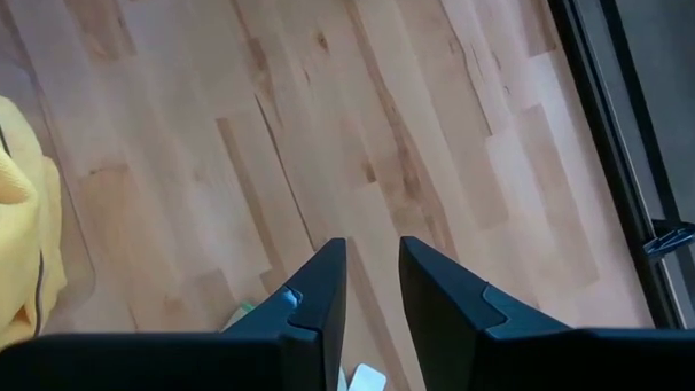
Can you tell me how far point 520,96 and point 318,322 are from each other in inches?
17.44

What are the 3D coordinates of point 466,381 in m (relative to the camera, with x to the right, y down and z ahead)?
(0.021, 0.033, 0.065)

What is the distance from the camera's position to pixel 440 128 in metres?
0.408

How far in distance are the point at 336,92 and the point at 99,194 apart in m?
0.246

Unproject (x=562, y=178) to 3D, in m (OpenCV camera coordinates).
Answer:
(0.255, -0.020, 0.438)

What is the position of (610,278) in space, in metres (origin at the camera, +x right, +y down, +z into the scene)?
(0.320, 0.100, 0.449)

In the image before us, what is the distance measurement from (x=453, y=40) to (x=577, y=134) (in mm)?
189

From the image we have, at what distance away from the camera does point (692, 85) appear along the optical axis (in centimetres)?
160.4

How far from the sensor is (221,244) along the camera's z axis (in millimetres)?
360

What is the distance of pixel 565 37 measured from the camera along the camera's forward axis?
1.424 feet

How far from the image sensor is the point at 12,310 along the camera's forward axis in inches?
9.46

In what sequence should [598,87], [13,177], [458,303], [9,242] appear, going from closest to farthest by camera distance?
[458,303]
[9,242]
[13,177]
[598,87]

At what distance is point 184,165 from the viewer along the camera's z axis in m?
0.354

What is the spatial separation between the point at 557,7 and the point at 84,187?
1.776 feet

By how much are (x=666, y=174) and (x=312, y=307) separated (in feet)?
6.673

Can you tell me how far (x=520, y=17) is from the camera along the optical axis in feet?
1.413

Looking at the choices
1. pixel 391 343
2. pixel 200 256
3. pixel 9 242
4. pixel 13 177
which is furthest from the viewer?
pixel 391 343

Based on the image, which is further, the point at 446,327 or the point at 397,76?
the point at 397,76

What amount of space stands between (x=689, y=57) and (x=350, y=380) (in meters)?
2.076

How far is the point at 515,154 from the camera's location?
0.426 metres

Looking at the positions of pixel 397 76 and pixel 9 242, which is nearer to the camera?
pixel 9 242

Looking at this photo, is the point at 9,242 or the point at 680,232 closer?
the point at 9,242

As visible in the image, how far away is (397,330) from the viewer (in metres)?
0.394
